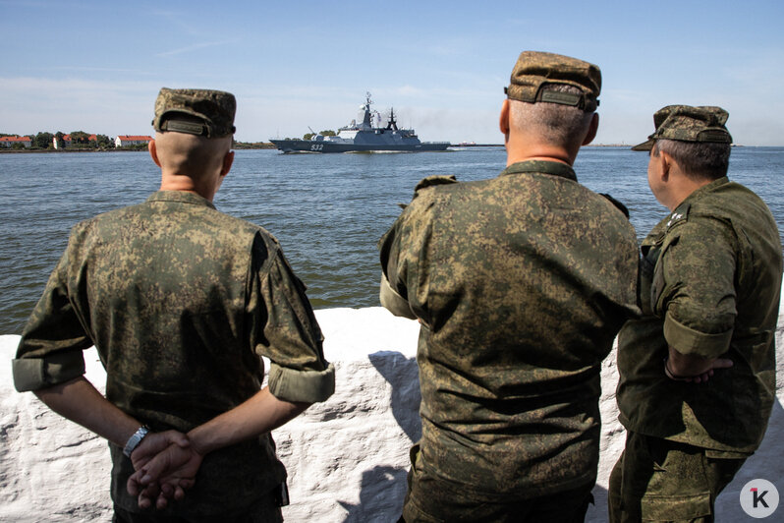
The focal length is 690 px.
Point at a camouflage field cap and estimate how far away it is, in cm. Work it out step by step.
Position in the image: (689, 125)
Endpoints: (632, 147), (726, 121)
Span in the image = sqrt((726 - 632)^2 + (147 - 121)^2) = 98 px
True span: about 25.6 cm
Distance from the camera = focal length * true span / span in the image = 690 * 25.6 / 98 = 180.2 cm
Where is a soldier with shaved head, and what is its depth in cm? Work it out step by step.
Position in the image: (181, 336)
Endpoints: (166, 88), (193, 519)
Span in the image = sqrt((193 - 166)^2 + (519 - 88)^2) = 432 px
True span: about 90.0 cm
Distance from the camera = focal length * true span / span in the image = 690 * 90.0 / 432 = 143.8 cm
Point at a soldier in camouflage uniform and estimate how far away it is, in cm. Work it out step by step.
Position in the image: (513, 312)
Endpoints: (489, 520), (544, 56)
Span in the image = sqrt((544 - 489)^2 + (520 - 56)^2) = 467 px
True span: about 99.0 cm
Distance from the camera = focal length * true span / span in the image = 690 * 99.0 / 467 = 146.3 cm
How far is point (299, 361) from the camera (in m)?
1.389
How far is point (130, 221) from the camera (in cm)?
142.7
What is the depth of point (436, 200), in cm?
147.5
